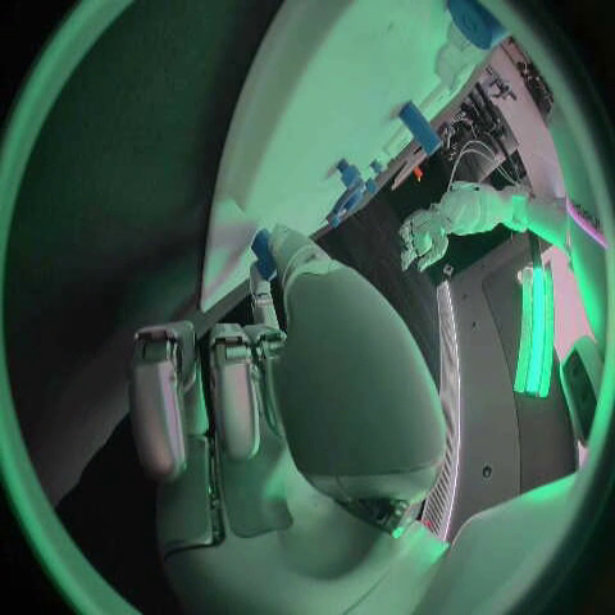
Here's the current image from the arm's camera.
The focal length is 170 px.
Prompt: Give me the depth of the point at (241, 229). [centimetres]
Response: 11.4 centimetres.

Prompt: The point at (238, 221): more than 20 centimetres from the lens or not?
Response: No.

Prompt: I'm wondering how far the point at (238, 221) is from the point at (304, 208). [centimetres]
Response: 9.1 centimetres.

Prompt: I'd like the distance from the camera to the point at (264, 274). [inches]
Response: 5.5 inches.

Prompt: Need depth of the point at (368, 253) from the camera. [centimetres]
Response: 120.3 centimetres.

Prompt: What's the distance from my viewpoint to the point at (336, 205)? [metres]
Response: 0.246 metres.

